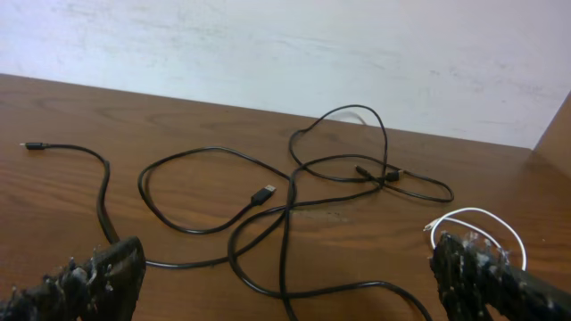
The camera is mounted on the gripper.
<question>Is the gripper currently to the right of the small plug at (264, 193), so that it must move left? Return a boolean.</question>
<answer>true</answer>
<question>Along the approach direction, how far must the gripper still advance to reach the small plug at (264, 193) in cm? Leave out the unit.</question>
<answer>24.9</answer>
